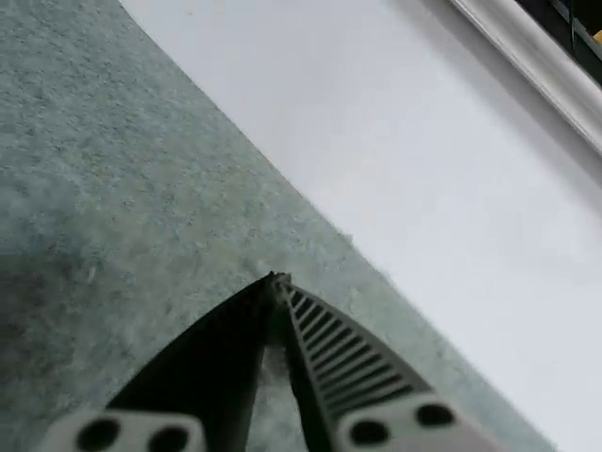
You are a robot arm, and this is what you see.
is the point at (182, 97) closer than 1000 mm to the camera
Yep
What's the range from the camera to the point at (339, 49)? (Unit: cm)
Approximately 42.0 cm
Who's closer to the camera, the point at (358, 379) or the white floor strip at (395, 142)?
The point at (358, 379)
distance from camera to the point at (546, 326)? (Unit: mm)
Approximately 440 mm
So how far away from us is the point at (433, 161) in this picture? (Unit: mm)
Approximately 425 mm
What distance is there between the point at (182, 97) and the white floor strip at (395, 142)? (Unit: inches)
Approximately 8.7 in
